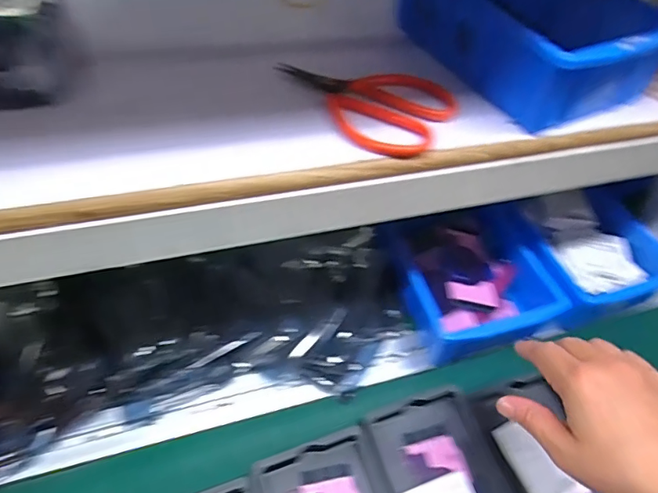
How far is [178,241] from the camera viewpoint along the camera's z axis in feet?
1.96

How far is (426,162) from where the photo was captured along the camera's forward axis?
33.2cm

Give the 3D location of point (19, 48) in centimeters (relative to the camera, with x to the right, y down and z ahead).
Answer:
(-17.4, -11.3, 30.6)

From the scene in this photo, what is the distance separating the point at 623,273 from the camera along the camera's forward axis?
0.52m

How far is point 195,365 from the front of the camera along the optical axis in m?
0.45

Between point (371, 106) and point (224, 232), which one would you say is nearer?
point (371, 106)

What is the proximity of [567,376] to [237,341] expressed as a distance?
0.28 m

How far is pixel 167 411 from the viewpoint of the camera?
17.54 inches

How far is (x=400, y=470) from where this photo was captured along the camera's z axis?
1.327ft

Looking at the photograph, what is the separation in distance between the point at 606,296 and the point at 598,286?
0.051 ft

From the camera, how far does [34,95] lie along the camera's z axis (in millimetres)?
323

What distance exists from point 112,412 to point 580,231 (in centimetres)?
49.8

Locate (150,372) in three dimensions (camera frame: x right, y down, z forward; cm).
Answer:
(-14.7, 10.5, 44.0)

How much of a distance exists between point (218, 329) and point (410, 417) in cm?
18.7

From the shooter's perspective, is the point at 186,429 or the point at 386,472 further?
the point at 186,429

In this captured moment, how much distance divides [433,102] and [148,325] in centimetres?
30.4

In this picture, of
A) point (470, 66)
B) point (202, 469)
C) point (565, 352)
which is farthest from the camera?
point (202, 469)

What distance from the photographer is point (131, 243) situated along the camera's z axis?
22.99 inches

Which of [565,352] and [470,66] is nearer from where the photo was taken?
[565,352]

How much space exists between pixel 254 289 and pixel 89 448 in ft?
0.60

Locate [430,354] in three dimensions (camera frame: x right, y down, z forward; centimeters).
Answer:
(9.9, 10.5, 48.1)

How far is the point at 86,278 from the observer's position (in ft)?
1.61

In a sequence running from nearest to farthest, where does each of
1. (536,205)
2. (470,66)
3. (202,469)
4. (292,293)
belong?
(470,66) < (292,293) < (536,205) < (202,469)
